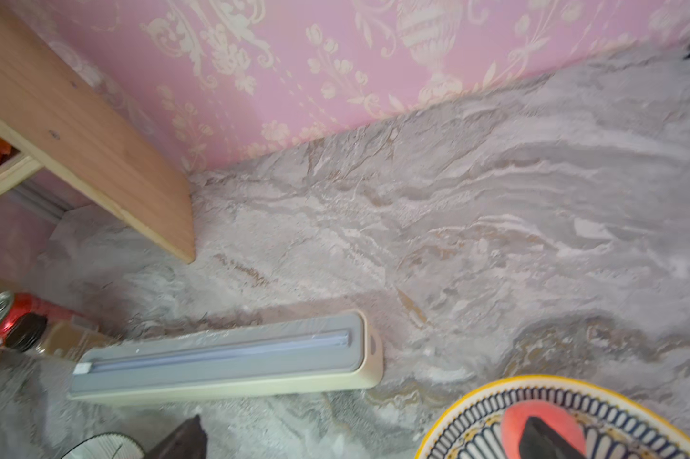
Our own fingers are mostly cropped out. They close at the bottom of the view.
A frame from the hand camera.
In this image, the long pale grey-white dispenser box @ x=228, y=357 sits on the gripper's left.
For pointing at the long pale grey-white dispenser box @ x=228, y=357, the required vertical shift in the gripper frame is down.
